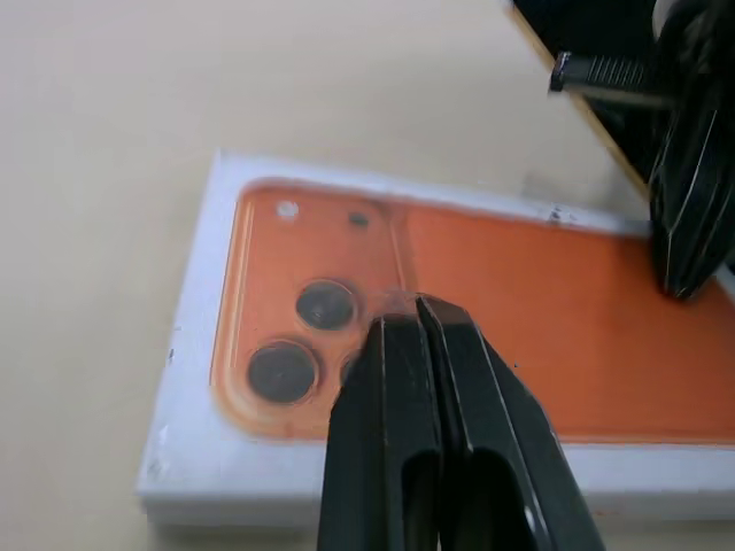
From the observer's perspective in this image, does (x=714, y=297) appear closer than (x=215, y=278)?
No

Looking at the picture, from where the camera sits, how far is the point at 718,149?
130 millimetres

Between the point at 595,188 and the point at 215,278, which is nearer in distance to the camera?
the point at 215,278

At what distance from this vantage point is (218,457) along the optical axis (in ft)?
0.274

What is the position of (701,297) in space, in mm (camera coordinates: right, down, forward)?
(109, 7, 146)

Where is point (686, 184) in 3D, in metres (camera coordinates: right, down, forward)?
(0.095, -0.028, 0.133)

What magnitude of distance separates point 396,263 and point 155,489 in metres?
0.078

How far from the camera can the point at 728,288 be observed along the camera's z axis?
15.5 cm

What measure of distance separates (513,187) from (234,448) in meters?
0.145

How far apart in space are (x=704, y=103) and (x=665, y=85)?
1.7cm

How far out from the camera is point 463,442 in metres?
0.057

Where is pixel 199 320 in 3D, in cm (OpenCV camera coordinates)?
(-3.7, 1.0, 9.9)

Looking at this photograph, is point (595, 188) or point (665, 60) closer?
point (665, 60)

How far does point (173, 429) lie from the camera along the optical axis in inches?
3.31

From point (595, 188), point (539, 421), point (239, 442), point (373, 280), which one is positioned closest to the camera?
point (539, 421)

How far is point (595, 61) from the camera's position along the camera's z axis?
6.39 inches

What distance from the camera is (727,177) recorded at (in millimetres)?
128

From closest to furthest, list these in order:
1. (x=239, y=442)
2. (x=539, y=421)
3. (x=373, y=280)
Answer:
(x=539, y=421), (x=239, y=442), (x=373, y=280)

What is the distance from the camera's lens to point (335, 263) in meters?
0.121

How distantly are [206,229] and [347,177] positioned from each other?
1.85 inches

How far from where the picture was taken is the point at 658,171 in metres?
0.147

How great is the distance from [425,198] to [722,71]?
0.091 meters

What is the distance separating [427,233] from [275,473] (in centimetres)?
7.9
